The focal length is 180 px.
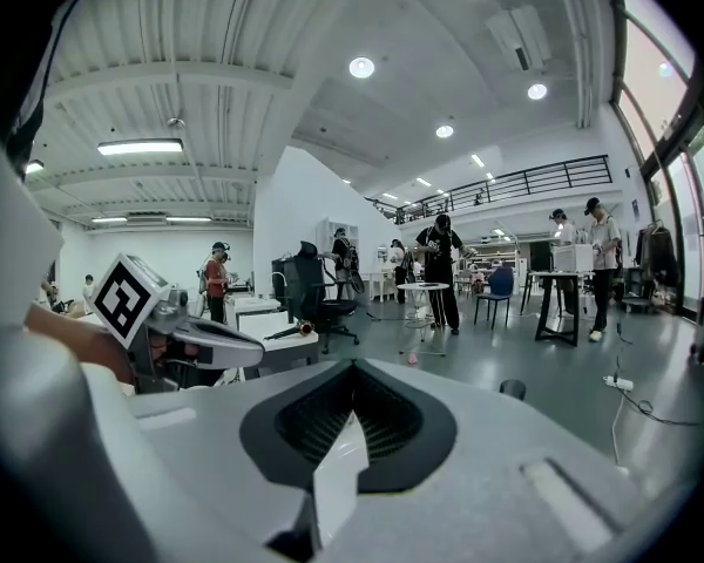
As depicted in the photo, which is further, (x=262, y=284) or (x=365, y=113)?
(x=365, y=113)

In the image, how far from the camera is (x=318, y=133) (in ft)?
15.579

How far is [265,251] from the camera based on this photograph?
241.1 centimetres

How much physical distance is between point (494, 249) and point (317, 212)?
17.634 ft

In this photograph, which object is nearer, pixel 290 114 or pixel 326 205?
pixel 290 114

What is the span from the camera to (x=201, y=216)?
3.293 m

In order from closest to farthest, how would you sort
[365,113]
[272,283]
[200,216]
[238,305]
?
[238,305] → [272,283] → [200,216] → [365,113]

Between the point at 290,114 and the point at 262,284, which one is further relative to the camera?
the point at 262,284

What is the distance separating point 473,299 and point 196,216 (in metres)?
6.797

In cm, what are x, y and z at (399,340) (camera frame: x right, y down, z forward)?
(52.9, 66.8, 190.7)

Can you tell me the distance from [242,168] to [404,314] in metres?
3.651

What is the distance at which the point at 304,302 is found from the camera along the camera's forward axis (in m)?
1.826

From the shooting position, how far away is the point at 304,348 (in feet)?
2.884

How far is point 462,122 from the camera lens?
370.4 centimetres

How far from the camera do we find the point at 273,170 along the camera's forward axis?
218.3 centimetres

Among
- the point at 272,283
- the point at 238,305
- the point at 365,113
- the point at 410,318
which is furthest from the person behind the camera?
the point at 365,113

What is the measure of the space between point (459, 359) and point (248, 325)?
5.602ft

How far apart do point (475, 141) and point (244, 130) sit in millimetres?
6392

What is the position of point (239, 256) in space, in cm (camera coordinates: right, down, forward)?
(-283.7, -61.5, 404.7)

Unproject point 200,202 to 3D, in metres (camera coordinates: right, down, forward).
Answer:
(-3.349, -1.693, 2.985)

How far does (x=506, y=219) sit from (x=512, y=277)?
12.184ft

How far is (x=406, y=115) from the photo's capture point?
382.3cm

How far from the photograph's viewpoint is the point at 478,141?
394.3cm
